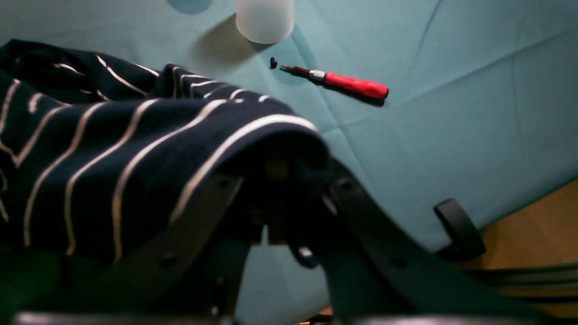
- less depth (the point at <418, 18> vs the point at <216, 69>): the point at <216, 69>
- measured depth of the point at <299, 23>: 424 millimeters
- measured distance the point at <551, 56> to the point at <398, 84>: 249 millimeters
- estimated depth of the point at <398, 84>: 400 millimeters
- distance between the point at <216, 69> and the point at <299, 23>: 143 millimeters
